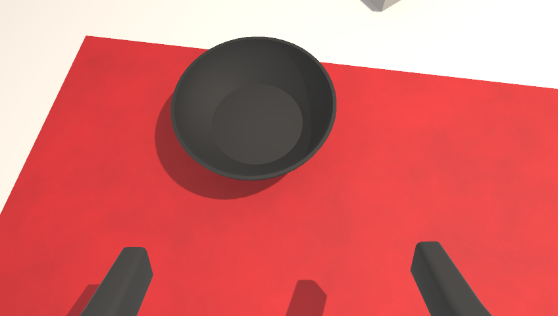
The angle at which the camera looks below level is 67 deg.
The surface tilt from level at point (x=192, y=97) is 56 deg.
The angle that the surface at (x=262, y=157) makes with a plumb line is 90 deg.
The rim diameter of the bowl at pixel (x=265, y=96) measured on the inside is 99mm.
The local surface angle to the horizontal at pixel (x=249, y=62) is 53 deg.
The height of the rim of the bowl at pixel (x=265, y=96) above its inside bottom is 27mm.
